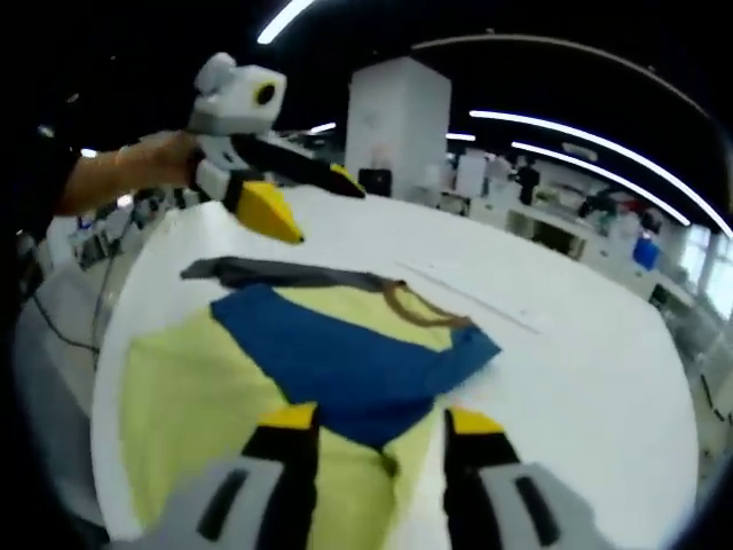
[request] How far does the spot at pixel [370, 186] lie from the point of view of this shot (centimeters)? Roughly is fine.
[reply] 259 cm
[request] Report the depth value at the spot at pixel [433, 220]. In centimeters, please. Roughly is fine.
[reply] 84 cm
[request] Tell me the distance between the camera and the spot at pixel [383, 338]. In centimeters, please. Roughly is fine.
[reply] 26 cm
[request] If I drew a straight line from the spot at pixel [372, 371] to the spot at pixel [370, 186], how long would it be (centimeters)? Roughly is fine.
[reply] 274 cm
